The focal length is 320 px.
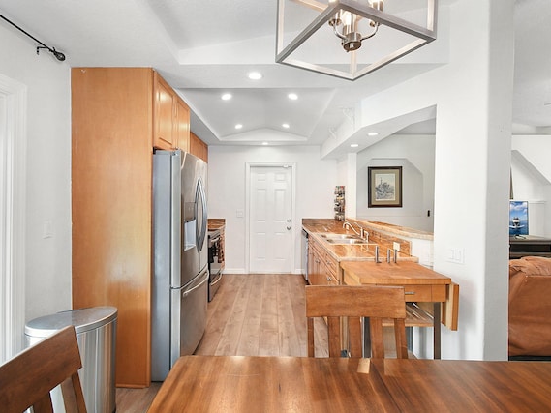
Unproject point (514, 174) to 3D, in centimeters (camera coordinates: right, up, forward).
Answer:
(383, 51, 521)

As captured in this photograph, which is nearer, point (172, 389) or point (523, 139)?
point (172, 389)

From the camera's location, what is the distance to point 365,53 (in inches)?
83.3

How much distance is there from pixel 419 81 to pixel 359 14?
1.93 metres

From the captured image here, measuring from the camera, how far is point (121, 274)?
2191mm

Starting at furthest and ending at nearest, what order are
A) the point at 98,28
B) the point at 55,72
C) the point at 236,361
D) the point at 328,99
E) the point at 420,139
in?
the point at 420,139 → the point at 328,99 → the point at 55,72 → the point at 98,28 → the point at 236,361

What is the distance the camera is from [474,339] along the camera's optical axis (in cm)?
199

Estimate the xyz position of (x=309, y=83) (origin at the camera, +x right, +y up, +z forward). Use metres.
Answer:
(0.26, 0.95, 2.45)

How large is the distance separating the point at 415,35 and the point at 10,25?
203cm

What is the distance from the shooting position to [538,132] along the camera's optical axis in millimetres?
5142

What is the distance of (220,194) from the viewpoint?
5568 mm

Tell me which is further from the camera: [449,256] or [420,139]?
[420,139]

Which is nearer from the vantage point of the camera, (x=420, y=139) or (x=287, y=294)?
(x=287, y=294)

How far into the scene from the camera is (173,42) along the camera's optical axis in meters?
2.06

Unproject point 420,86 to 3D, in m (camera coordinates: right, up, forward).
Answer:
(1.08, 0.89, 2.39)

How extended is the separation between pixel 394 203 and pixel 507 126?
13.1 ft

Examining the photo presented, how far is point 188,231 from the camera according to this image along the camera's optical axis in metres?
2.48

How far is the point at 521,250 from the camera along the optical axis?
15.8 feet

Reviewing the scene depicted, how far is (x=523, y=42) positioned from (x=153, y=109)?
9.26 ft

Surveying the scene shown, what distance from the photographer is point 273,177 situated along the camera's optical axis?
5639mm

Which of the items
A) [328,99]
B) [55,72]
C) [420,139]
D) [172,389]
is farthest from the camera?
[420,139]

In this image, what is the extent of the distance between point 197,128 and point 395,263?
306 centimetres

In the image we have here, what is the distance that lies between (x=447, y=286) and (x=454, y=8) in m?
1.82
